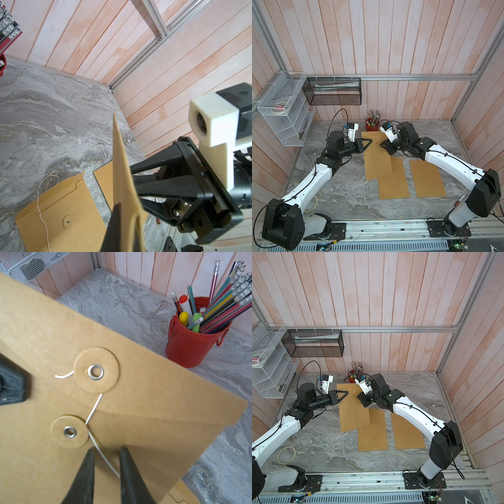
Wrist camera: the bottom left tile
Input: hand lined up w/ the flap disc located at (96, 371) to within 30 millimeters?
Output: no
